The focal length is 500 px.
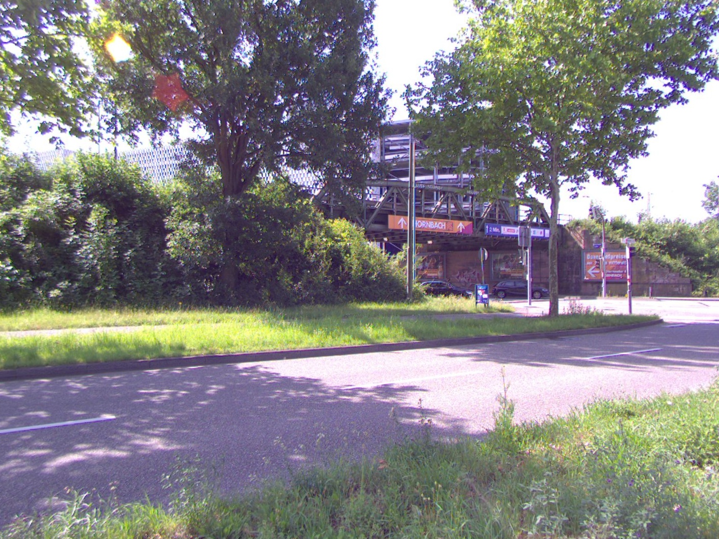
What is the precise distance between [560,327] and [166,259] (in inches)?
639

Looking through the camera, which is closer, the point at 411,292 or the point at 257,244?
the point at 257,244

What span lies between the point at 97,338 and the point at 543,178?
15.7 meters

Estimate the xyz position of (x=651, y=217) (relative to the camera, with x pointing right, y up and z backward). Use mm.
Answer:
(31371, 5421, -57300)

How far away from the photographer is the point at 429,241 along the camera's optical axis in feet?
181

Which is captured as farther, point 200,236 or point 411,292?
point 411,292

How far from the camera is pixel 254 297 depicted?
2259 cm

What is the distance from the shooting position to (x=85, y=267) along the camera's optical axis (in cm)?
1910

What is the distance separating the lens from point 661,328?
16400 mm

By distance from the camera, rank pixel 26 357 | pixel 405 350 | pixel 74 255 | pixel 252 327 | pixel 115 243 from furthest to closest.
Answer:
pixel 115 243 → pixel 74 255 → pixel 252 327 → pixel 405 350 → pixel 26 357

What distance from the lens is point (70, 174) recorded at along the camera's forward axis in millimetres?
22641

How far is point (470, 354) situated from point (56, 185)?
69.8 ft

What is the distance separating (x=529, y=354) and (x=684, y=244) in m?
48.0

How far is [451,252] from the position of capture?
5377cm

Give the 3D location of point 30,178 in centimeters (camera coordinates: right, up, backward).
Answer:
(-1594, 426, -2288)

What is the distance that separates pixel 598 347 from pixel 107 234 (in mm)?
18166

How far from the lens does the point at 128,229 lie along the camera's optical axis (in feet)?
72.8

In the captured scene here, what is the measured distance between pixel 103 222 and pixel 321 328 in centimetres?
1560

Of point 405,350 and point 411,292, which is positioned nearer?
point 405,350

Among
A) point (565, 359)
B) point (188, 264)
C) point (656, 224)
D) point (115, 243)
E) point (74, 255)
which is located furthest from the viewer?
point (656, 224)

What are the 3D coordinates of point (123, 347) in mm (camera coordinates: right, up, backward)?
(-4236, -1356, -8646)

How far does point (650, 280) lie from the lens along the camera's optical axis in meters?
47.8

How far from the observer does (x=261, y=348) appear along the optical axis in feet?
32.0
